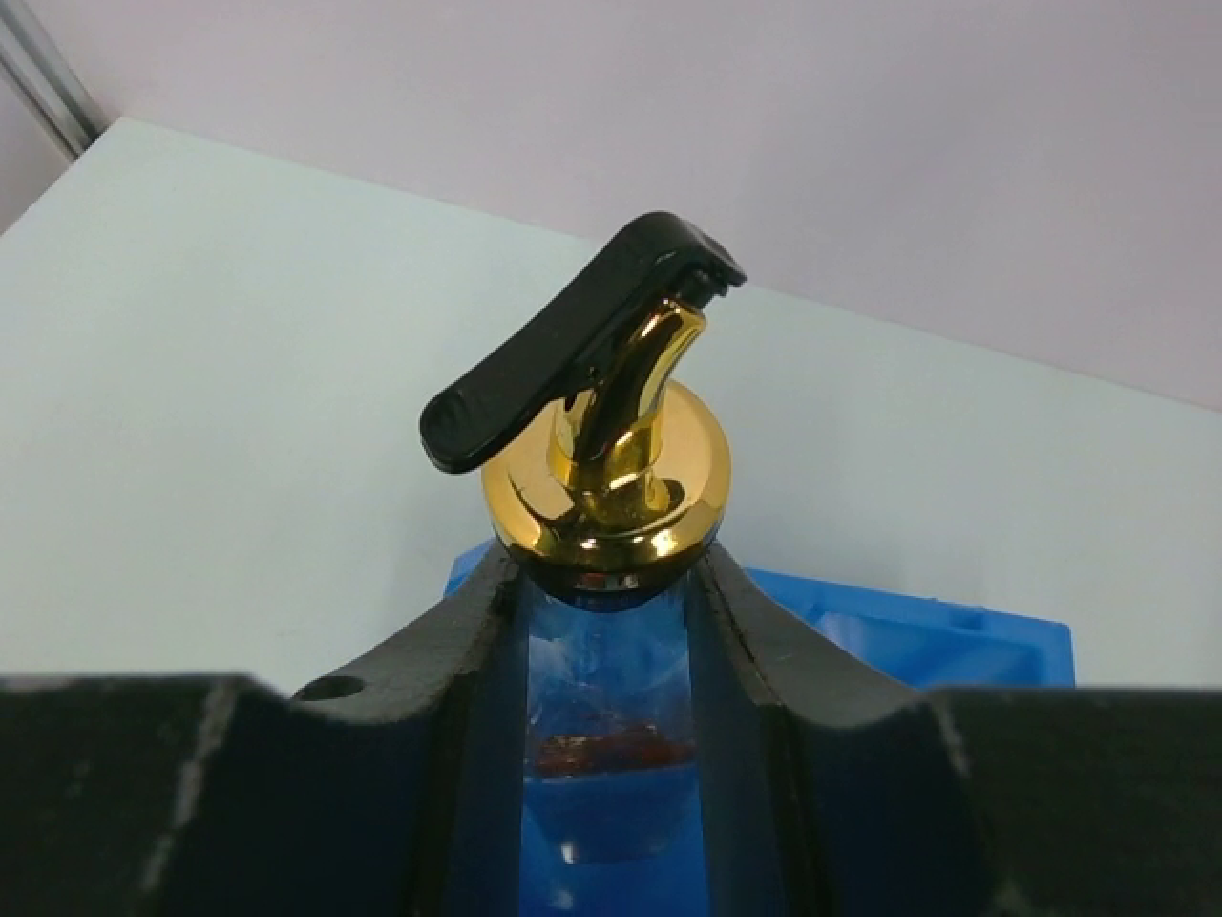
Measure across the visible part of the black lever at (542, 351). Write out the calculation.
Actual span ≈ 4.4 cm
Endpoints: (422, 436), (707, 237)
Span in pixels = √((707 - 422)² + (436 - 237)²) = 348 px
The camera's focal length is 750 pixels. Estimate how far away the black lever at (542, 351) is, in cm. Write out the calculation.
Distance = focal length · actual span / span in pixels = 750 · 4.4 / 348 = 9.5 cm
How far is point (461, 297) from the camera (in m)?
0.47
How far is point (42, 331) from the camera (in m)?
0.46
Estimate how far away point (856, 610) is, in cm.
26.4
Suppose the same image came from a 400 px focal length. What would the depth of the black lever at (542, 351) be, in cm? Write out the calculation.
Distance = focal length · actual span / span in pixels = 400 · 4.4 / 348 = 5.1 cm
